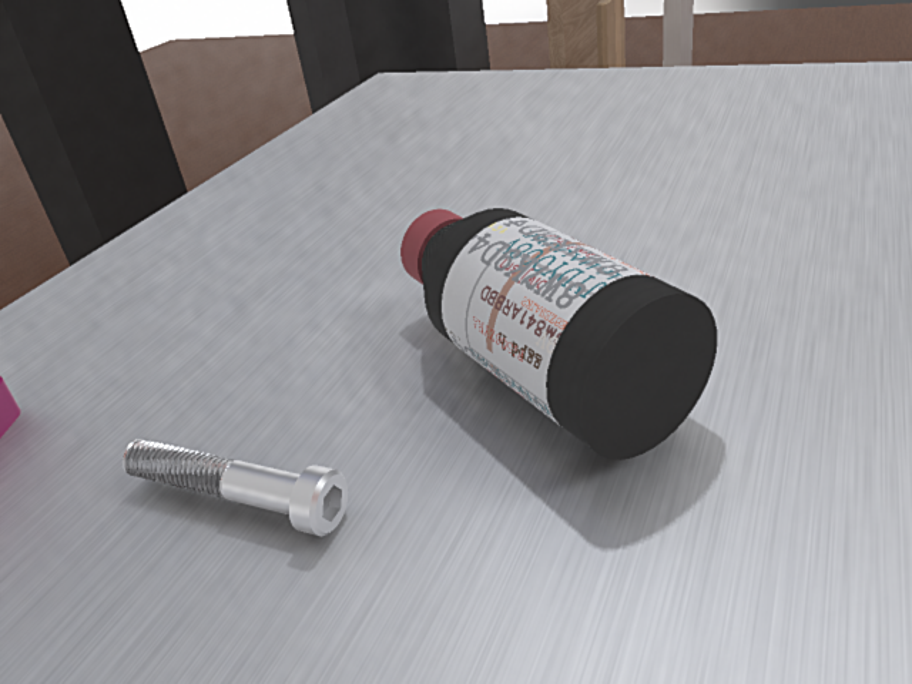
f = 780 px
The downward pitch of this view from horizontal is 33°.
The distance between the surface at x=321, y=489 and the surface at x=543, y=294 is 8.2cm.
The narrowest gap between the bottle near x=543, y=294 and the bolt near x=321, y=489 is 5.7cm.
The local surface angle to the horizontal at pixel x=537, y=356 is 69°.
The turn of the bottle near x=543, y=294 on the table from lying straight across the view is 57°.
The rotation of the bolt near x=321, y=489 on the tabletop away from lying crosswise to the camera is 23°.
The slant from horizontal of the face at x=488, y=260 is 32°.
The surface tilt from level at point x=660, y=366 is 90°.
